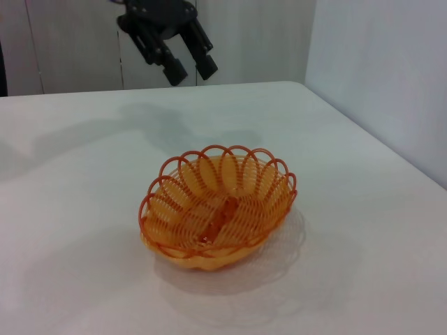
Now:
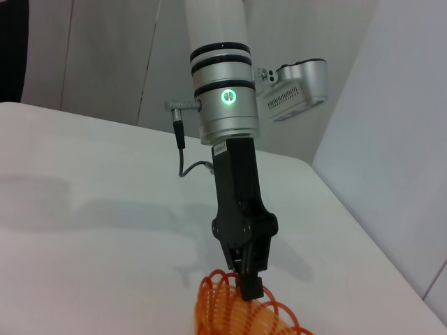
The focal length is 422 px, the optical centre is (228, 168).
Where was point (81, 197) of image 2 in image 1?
[69, 180]
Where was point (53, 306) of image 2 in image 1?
[60, 296]
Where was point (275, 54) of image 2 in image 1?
out of view
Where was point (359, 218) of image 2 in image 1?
[367, 126]
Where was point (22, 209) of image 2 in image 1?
[8, 207]
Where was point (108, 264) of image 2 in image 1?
[110, 240]
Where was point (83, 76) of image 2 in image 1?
[56, 57]
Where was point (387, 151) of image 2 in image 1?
[382, 46]
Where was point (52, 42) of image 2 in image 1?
[14, 30]
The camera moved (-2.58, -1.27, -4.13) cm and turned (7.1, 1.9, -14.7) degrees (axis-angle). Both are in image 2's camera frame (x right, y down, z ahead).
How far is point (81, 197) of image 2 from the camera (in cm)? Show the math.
Same point in image 1: (69, 180)
Lens distortion: small
Without the rotation = (69, 180) rotated by (-7.1, -1.9, 14.7) degrees = (48, 189)
Disparity in x = 48 - 81 = -33 px
Pixels from centre = 48 - 228 = -180 px
Depth = (focal length * move right - pixels from centre * move ahead) / disparity = (422 * (-2.58) - (-180) * (-4.13)) / (-33) = (-1088.76 - 743.4) / (-33) = -1832.16 / (-33) = 55.5 cm
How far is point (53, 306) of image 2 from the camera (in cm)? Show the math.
Same point in image 1: (60, 296)
Lens distortion: small
Without the rotation = (60, 296) rotated by (-7.1, -1.9, 14.7) degrees = (1, 305)
Disparity in x = 1 - 53 = -52 px
Pixels from centre = 1 - 228 = -227 px
Depth = (focal length * move right - pixels from centre * move ahead) / disparity = (422 * (-2.58) - (-227) * (-4.13)) / (-52) = (-1088.76 - 937.51) / (-52) = -2026.27 / (-52) = 39.0 cm
